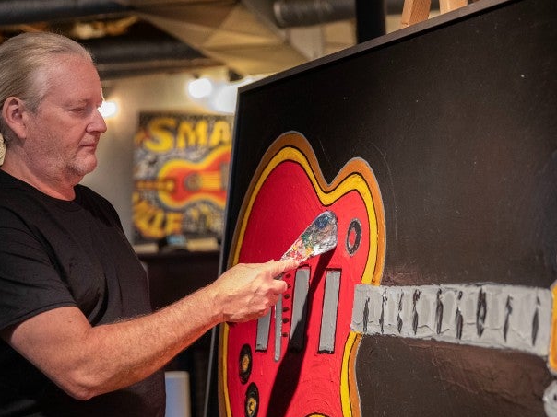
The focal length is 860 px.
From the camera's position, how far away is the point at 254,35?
527 cm

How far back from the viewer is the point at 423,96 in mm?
1284

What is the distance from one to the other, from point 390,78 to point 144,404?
27.6 inches

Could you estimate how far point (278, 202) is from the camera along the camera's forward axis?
5.47 ft

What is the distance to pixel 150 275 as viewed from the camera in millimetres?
6329

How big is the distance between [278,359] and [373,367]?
281mm

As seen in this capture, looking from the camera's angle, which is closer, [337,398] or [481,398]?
[481,398]

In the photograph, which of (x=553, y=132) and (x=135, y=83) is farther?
(x=135, y=83)

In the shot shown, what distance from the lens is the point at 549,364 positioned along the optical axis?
102 centimetres

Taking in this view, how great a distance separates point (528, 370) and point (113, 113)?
706cm

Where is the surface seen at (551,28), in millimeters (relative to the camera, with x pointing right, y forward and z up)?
(333, 1053, 221)

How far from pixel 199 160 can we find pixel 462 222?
6498mm

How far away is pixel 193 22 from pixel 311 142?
3.47 m

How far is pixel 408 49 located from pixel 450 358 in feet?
1.55

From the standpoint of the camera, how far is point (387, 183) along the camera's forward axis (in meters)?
1.35

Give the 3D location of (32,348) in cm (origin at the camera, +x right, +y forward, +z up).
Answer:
(-37, 131, -21)

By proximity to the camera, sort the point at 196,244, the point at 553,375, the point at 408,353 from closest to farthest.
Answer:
the point at 553,375
the point at 408,353
the point at 196,244

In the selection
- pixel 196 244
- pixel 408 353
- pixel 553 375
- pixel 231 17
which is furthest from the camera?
pixel 196 244

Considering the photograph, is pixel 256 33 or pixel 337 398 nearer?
pixel 337 398

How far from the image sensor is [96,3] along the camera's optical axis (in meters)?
5.08

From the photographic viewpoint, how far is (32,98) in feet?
4.92

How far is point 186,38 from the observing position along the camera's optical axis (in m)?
5.23

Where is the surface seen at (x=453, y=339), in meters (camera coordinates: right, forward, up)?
(0.24, 1.18, -0.18)
